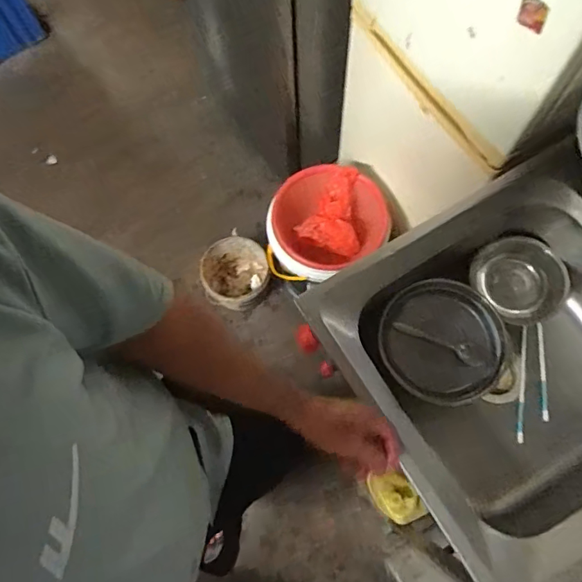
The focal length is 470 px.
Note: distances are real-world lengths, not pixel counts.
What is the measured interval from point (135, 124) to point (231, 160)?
0.499m

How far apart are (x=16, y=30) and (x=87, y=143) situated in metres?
0.519

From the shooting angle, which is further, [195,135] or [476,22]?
[195,135]

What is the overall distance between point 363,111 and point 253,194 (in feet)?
2.055

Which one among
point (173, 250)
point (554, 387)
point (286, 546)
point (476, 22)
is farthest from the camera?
point (173, 250)

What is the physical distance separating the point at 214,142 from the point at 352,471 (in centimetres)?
136.6

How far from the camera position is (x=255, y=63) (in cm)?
187.8

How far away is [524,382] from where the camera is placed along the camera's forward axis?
84.8cm

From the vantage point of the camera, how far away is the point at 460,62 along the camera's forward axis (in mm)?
833

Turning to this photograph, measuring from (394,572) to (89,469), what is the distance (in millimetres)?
1276

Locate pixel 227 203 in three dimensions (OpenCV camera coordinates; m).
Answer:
(-0.246, -0.335, 1.808)

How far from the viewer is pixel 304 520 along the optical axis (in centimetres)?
135.6

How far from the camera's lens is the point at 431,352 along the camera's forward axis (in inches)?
32.83

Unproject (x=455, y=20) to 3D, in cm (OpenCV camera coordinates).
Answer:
(27.3, -45.0, 78.0)

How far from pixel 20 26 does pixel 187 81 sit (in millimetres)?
719

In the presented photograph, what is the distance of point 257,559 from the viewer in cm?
128.4

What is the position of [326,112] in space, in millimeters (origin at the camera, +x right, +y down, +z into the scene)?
(128, -653, 1720)

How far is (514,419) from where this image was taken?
82.6cm

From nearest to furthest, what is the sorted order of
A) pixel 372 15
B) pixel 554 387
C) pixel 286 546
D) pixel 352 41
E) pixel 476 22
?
1. pixel 476 22
2. pixel 554 387
3. pixel 372 15
4. pixel 352 41
5. pixel 286 546

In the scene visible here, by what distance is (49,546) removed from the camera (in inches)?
8.48

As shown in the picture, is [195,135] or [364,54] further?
[195,135]

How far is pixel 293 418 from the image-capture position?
524mm

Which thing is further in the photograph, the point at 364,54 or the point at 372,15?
the point at 364,54
